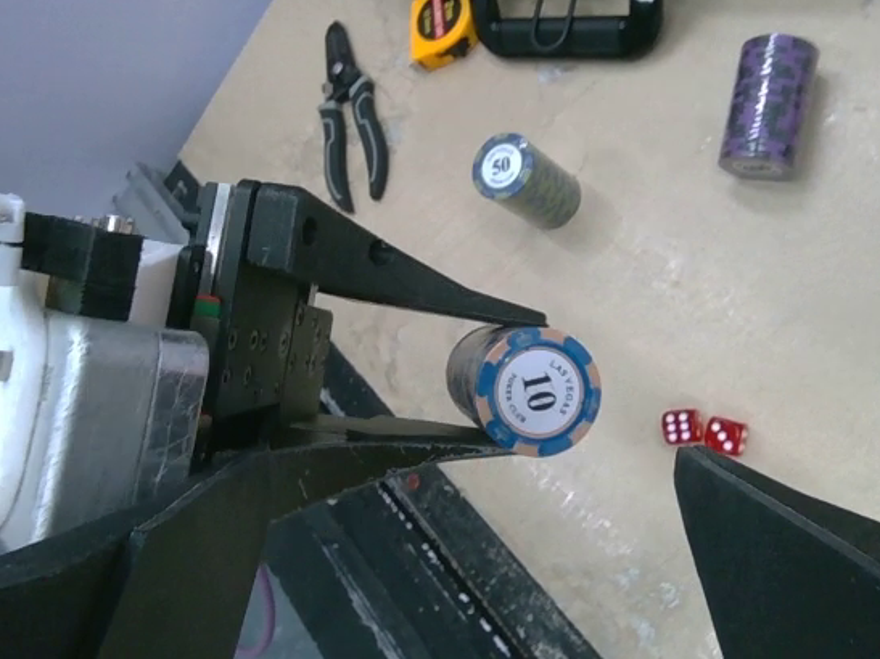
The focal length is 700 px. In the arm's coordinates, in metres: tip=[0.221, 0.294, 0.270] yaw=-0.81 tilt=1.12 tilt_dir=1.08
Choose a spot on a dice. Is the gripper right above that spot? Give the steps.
Dice: pixel (726, 433)
Where the gripper would land: (746, 473)
Offset right in the image ≈ -0.004 m
Offset up in the image ≈ 0.020 m
Image right, in the arm's axes = (cos(yaw), sin(yaw)) = (cos(-0.81), sin(-0.81)) = (0.689, -0.724)
Image up, in the arm's axes = (-sin(yaw), cos(yaw)) = (0.724, 0.689)
Move = offset right · image right + offset up · image up = -0.004 · (0.689, -0.724) + 0.020 · (0.724, 0.689) = (0.012, 0.017) m
Target = tip + move = (0.221, 0.294) + (0.012, 0.017) = (0.233, 0.311) m
Distance to move = √(0.012² + 0.017²) = 0.021 m
Lined up (within 0.02 m)? 0.021 ≥ 0.02, so no
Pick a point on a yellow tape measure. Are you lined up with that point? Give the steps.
Yellow tape measure: pixel (441, 8)
Where the gripper would land: (746, 473)
Offset right in the image ≈ -0.172 m
Offset up in the image ≈ 0.331 m
Image right, in the arm's axes = (cos(yaw), sin(yaw)) = (cos(-0.81), sin(-0.81)) = (0.689, -0.724)
Image up, in the arm's axes = (-sin(yaw), cos(yaw)) = (0.724, 0.689)
Move = offset right · image right + offset up · image up = -0.172 · (0.689, -0.724) + 0.331 · (0.724, 0.689) = (0.121, 0.353) m
Target = tip + move = (0.221, 0.294) + (0.121, 0.353) = (0.342, 0.647) m
Distance to move = √(0.121² + 0.353²) = 0.373 m
Lined up (within 0.02 m)? 0.373 ≥ 0.02, so no
